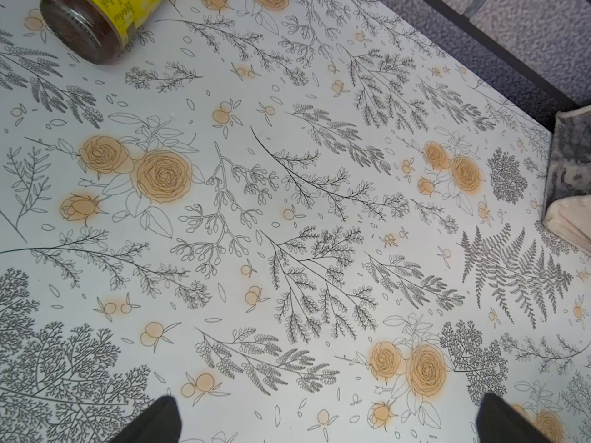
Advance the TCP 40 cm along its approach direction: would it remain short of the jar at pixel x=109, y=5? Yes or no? No
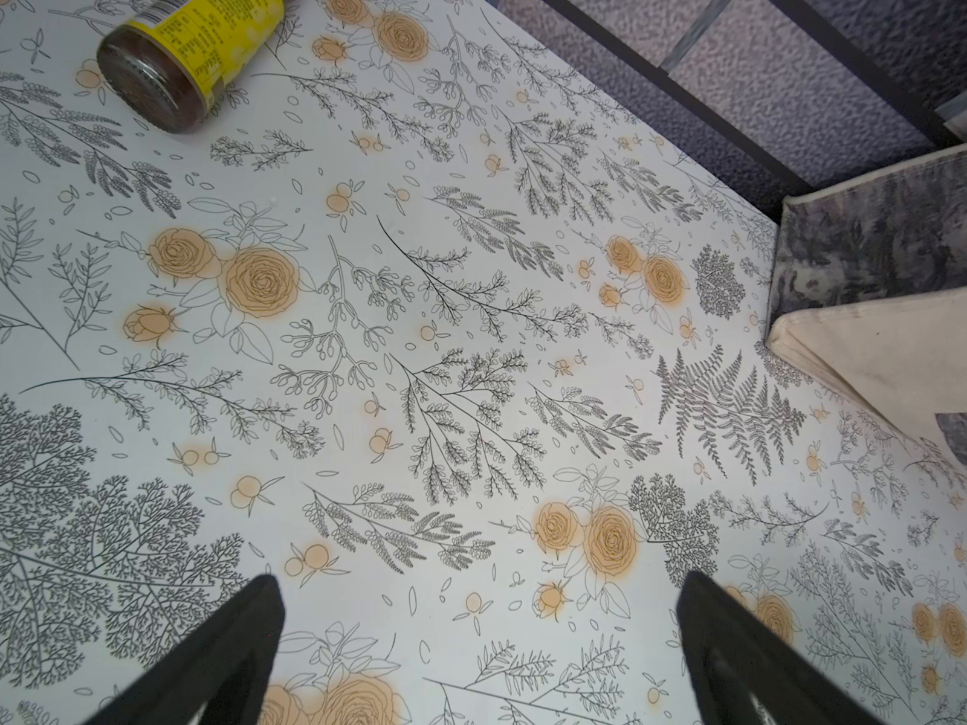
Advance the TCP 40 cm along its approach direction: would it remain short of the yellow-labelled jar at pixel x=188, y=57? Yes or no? No
